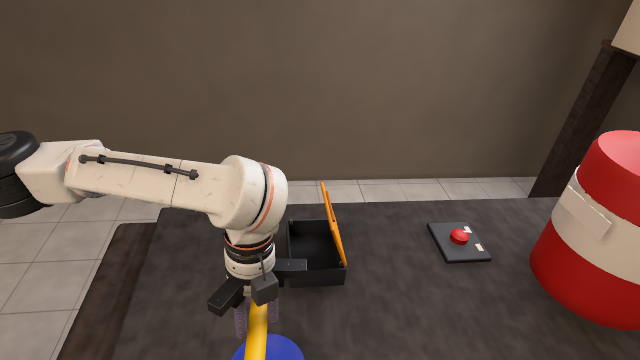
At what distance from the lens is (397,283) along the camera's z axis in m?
0.906

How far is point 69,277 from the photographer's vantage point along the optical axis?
5.854 ft

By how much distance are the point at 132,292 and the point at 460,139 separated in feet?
7.400

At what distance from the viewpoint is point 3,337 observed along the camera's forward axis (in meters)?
1.521

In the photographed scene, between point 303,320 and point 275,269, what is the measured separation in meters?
0.344

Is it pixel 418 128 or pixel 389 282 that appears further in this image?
pixel 418 128

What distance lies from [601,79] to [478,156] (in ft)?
2.780

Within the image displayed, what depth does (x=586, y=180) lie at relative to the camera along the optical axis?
0.802m

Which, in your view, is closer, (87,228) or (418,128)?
(87,228)

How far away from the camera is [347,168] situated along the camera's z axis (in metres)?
2.572

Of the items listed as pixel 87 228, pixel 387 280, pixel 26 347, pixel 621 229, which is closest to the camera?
pixel 621 229

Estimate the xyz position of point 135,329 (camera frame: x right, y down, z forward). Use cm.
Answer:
(-37.8, 30.6, 75.9)

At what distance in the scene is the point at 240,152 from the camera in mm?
2388

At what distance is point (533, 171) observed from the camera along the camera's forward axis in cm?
281.3

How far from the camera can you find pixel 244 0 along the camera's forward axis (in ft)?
6.178

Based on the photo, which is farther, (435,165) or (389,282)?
(435,165)

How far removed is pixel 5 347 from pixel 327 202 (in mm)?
1556

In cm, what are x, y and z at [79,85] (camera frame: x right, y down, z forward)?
(-131.0, -51.5, 201.8)

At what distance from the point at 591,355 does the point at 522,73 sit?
1984mm

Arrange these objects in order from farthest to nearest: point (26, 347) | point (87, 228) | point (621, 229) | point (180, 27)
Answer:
point (87, 228) > point (180, 27) > point (26, 347) > point (621, 229)

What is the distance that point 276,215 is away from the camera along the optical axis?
0.431 meters

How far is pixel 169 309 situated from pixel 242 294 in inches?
15.32

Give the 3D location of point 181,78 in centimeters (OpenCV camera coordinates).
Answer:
(-77.3, -56.7, 206.8)
